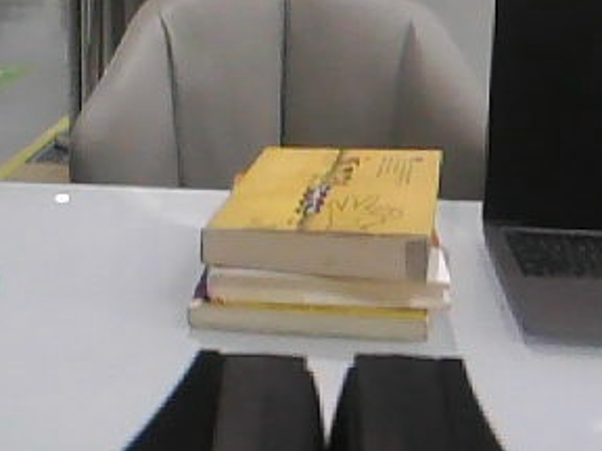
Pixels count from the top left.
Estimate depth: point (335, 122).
Point (335, 122) sits about 119.7 centimetres away.
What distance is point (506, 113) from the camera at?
Roughly 82.2 centimetres.
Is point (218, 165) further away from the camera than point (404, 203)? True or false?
True.
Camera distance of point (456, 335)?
The camera is 65.5 centimetres from point (456, 335).
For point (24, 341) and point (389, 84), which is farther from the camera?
point (389, 84)
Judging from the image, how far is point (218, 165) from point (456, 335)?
It comes to 57.4 centimetres.
